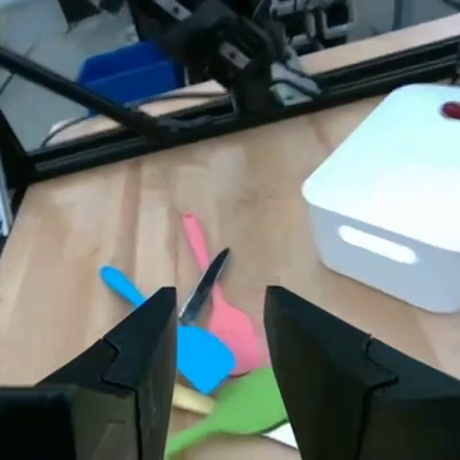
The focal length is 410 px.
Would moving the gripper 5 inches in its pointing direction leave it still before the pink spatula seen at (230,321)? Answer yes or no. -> yes
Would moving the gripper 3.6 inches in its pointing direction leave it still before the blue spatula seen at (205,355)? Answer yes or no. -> yes
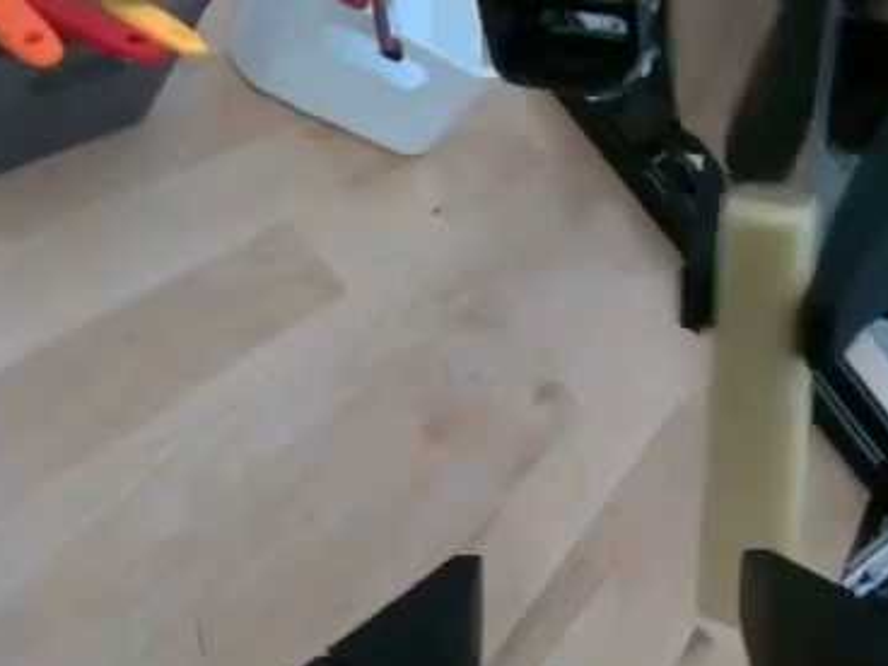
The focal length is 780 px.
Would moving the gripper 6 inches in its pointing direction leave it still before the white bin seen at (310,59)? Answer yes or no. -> yes
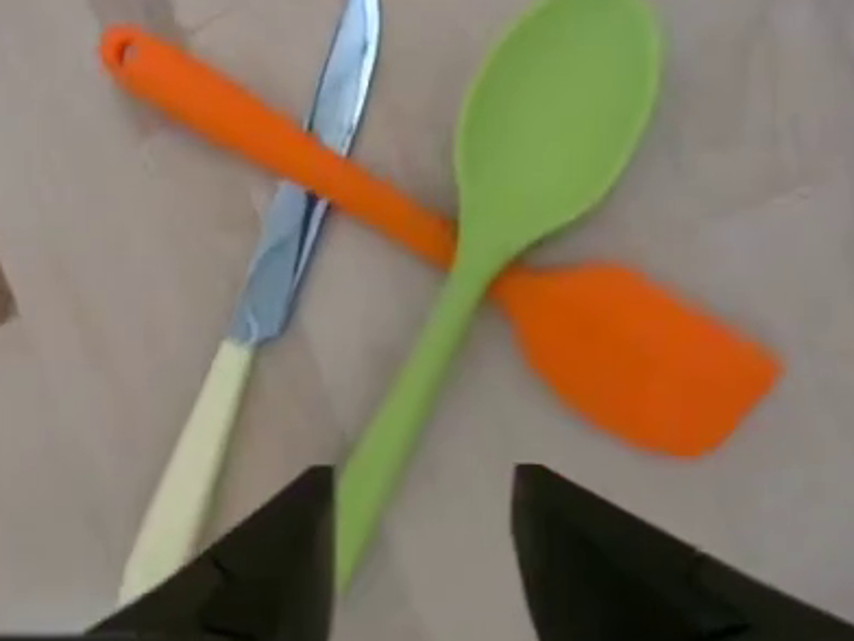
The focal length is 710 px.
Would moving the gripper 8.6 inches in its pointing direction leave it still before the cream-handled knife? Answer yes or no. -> no
